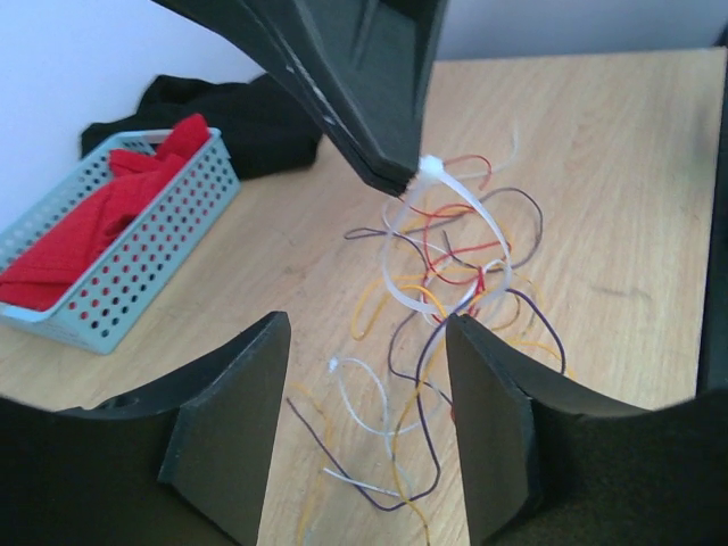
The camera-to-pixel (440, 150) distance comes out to 53.4 centimetres.
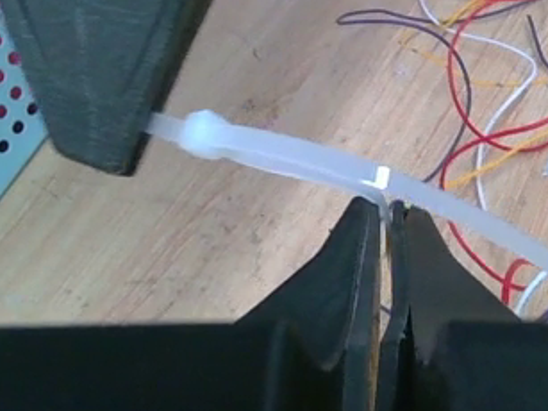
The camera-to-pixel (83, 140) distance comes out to 12.9 centimetres.
